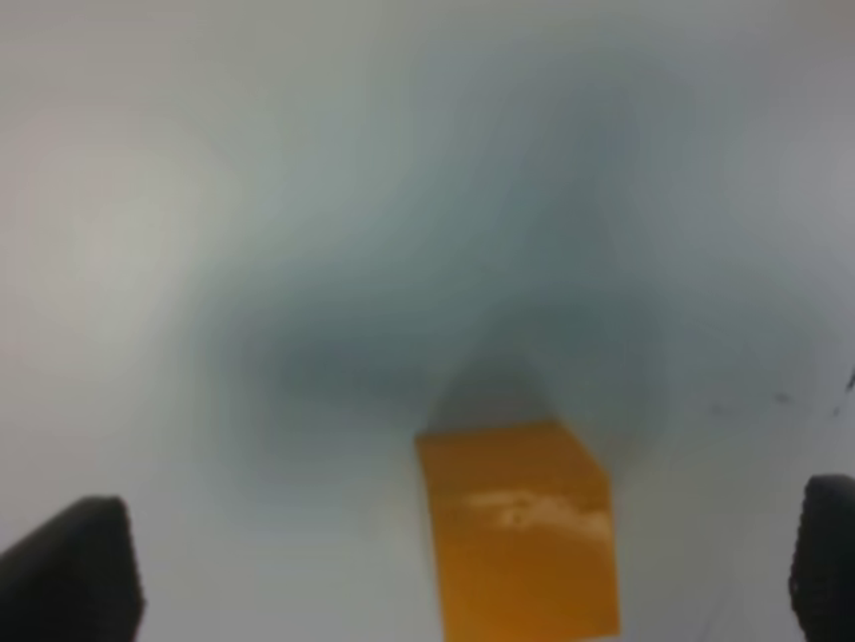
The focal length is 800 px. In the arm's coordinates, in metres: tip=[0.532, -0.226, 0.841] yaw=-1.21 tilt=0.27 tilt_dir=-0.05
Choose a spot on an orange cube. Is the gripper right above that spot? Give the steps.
Orange cube: at (521, 526)
Where the gripper would land: (404, 396)
Gap right in the picture ≈ 0.021 m
Gap up in the picture ≈ -0.020 m
Picture right, in the arm's axes = (cos(yaw), sin(yaw)) = (cos(-1.21), sin(-1.21)) = (0.353, -0.936)
Picture up, in the arm's axes = (-sin(yaw), cos(yaw)) = (0.936, 0.353)
Move = gap right × picture right + gap up × picture up = 0.021 × (0.353, -0.936) + (-0.020) × (0.936, 0.353) = (-0.011, -0.027) m
Goal = tip + move = (0.532, -0.226) + (-0.011, -0.027) = (0.521, -0.253) m
Length of the move = √((-0.011)² + (-0.027)²) = 0.029 m
Lined up (within 0.02 m)? 0.029 ≥ 0.02, so no
